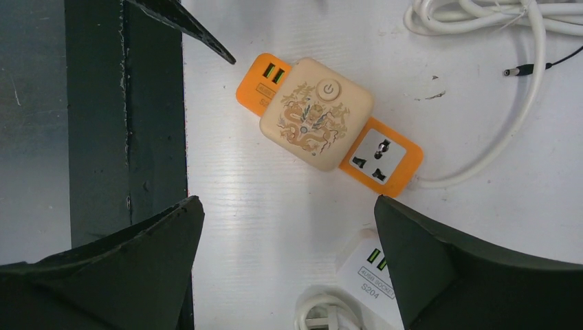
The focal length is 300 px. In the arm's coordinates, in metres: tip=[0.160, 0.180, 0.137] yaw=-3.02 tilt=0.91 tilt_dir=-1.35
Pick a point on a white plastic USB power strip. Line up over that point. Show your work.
White plastic USB power strip: at (363, 278)
Spot straight below the gripper: (308, 190)
Gap right in the image: about 0.046 m
Gap up in the image: about -0.068 m
Image right, in the arm's axes = (cos(yaw), sin(yaw)) = (cos(-3.02), sin(-3.02)) = (-0.993, -0.121)
Image up, in the arm's axes = (-sin(yaw), cos(yaw)) = (0.121, -0.993)
Move = gap right * image right + gap up * image up = 0.046 * (-0.993, -0.121) + (-0.068) * (0.121, -0.993) = (-0.054, 0.062) m
Goal = tip + move = (0.160, 0.180) + (-0.054, 0.062) = (0.106, 0.242) m
Length of the move = sqrt((-0.054)^2 + 0.062^2) = 0.082 m
Lined up already (within 0.02 m)? 0.082 >= 0.02, so no
